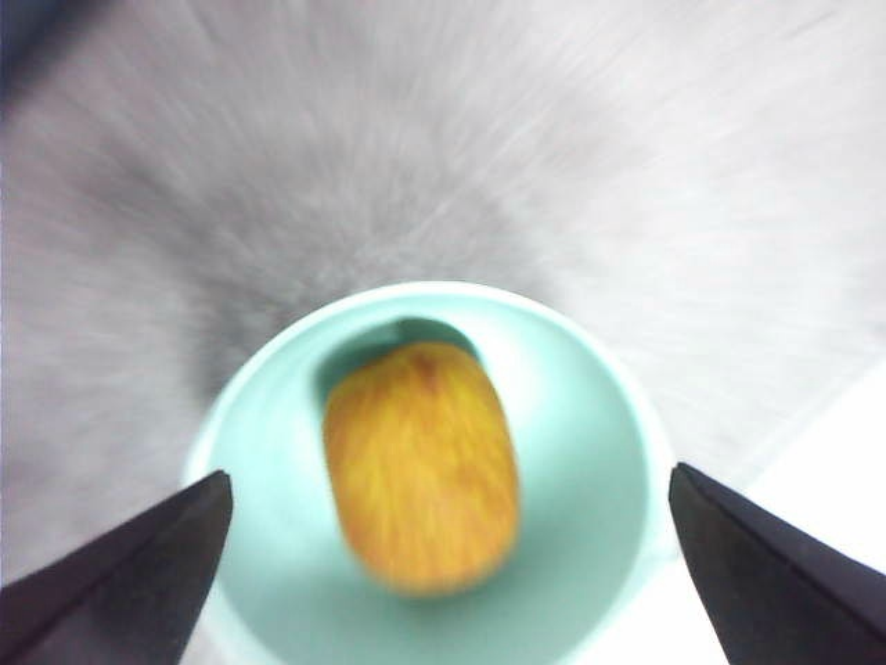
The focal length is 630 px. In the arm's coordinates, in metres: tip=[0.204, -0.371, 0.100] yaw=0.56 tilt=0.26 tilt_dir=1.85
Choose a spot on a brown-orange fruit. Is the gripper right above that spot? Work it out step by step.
Brown-orange fruit: pixel (420, 453)
Where the gripper would land: (444, 426)
Error right in the image ≈ -0.006 m
Error up in the image ≈ -0.007 m
Image right, in the arm's axes = (cos(yaw), sin(yaw)) = (cos(0.56), sin(0.56)) = (0.847, 0.531)
Image up, in the arm's axes = (-sin(yaw), cos(yaw)) = (-0.531, 0.847)
Move = error right · image right + error up · image up = -0.006 · (0.847, 0.531) + (-0.007) · (-0.531, 0.847) = (-0.001, -0.009) m
New position = tip + move = (0.204, -0.371) + (-0.001, -0.009) = (0.203, -0.380) m
Length of the move = √((-0.001)² + (-0.009)²) = 0.009 m
Lined up (within 0.02 m)? 0.009 < 0.02, so yes
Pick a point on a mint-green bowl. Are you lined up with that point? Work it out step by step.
Mint-green bowl: pixel (294, 599)
Where the gripper would land: (444, 426)
Error right in the image ≈ -0.043 m
Error up in the image ≈ -0.052 m
Image right, in the arm's axes = (cos(yaw), sin(yaw)) = (cos(0.56), sin(0.56)) = (0.847, 0.531)
Image up, in the arm's axes = (-sin(yaw), cos(yaw)) = (-0.531, 0.847)
Move = error right · image right + error up · image up = -0.043 · (0.847, 0.531) + (-0.052) · (-0.531, 0.847) = (-0.009, -0.067) m
New position = tip + move = (0.204, -0.371) + (-0.009, -0.067) = (0.195, -0.438) m
Length of the move = √((-0.009)² + (-0.067)²) = 0.068 m
Lined up (within 0.02 m)? 0.068 ≥ 0.02, so no
